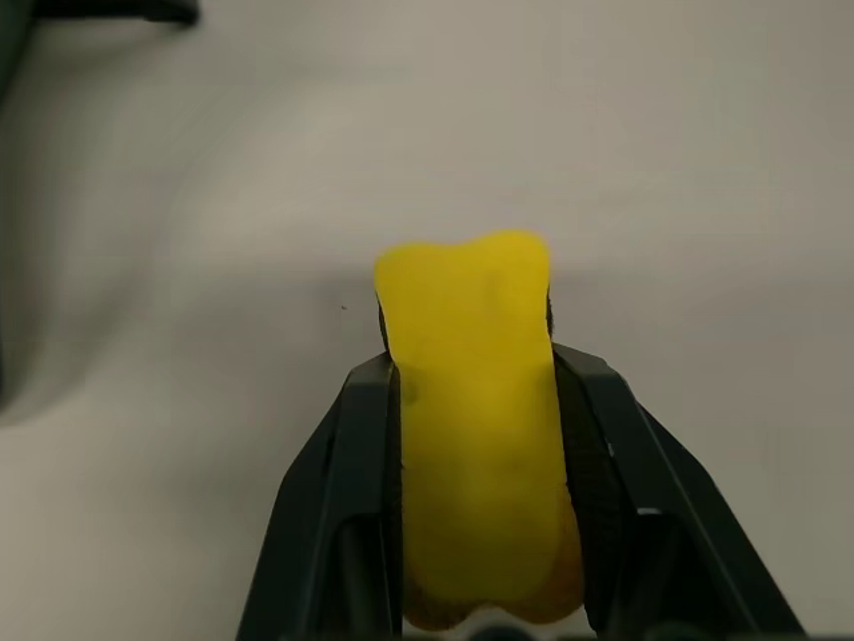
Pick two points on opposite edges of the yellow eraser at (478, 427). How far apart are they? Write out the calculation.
True span ≈ 6.5 cm
Edge pixels: (459, 243), (497, 603)
Span in pixels = √((497 − 459)² + (603 − 243)²) = 362 px
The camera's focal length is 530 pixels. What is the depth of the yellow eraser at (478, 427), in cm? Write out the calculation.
Depth = focal length × true span ÷ span in pixels = 530 × 6.5 ÷ 362 = 9.5 cm
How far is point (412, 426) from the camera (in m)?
0.088
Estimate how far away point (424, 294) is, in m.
0.100
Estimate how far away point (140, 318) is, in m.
0.129
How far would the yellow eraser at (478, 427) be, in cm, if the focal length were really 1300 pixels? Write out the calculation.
Depth = focal length × true span ÷ span in pixels = 1300 × 6.5 ÷ 362 = 23.3 cm
